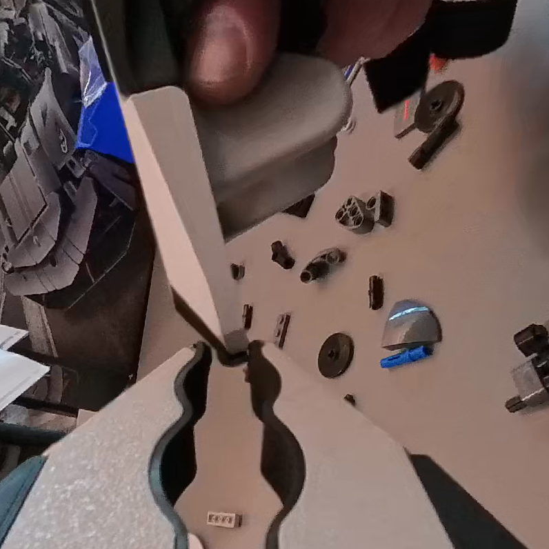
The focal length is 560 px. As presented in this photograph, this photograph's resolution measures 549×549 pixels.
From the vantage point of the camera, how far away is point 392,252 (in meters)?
0.282

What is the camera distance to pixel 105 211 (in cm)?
55.8

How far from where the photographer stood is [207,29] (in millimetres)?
147

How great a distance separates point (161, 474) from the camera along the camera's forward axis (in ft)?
0.283

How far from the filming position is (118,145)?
51.2 cm

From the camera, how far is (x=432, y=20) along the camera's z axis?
0.225 metres
